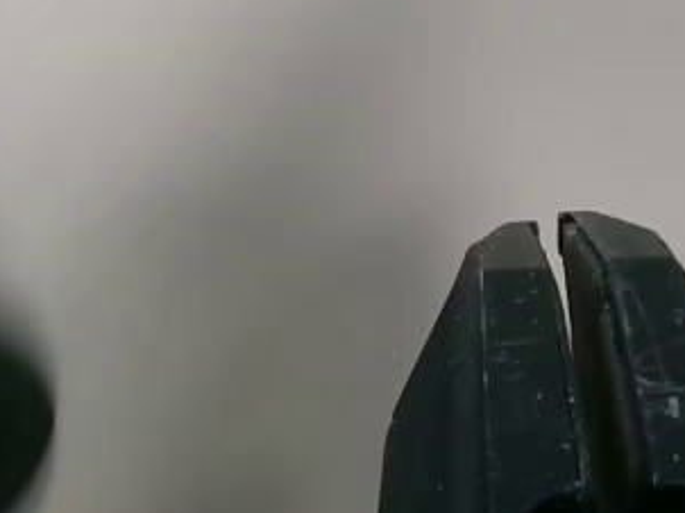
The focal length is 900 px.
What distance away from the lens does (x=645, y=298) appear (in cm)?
7.4

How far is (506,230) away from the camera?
89 mm

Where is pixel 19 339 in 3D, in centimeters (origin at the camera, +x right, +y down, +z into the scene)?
(-6.7, 1.7, 20.2)

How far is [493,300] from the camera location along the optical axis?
7.6cm

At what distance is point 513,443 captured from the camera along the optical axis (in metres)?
0.064

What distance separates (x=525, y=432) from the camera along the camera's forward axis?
65mm

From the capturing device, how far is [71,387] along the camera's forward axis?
0.195 meters

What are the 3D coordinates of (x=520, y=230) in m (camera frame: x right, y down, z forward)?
(0.018, -0.003, 0.088)

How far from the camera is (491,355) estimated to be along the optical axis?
0.071 meters

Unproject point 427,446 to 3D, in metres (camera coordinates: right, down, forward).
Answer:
(0.006, 0.014, 0.066)

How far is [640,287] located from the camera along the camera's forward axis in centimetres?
7.5

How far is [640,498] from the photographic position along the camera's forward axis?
6.2 centimetres

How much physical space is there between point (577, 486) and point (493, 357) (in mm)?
13
